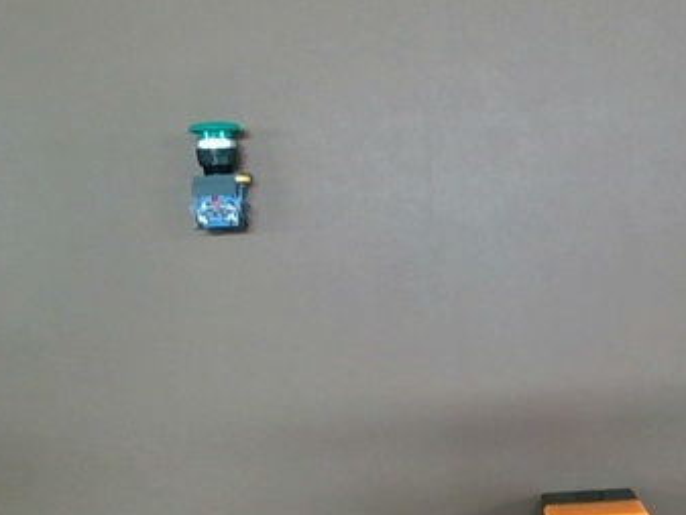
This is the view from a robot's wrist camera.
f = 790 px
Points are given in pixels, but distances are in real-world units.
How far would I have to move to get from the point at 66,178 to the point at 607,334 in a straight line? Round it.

44 cm

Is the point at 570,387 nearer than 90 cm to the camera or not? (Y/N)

Y

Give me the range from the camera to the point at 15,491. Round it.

66 cm

